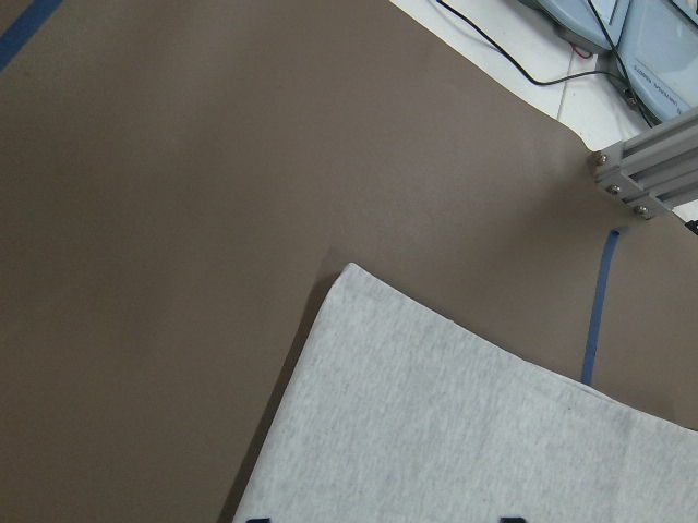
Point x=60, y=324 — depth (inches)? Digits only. 8.9
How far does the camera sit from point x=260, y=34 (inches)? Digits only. 12.2
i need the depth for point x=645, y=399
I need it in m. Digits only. 0.380
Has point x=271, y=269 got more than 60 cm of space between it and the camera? no
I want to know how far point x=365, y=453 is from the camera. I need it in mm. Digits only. 272
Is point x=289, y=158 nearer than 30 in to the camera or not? yes
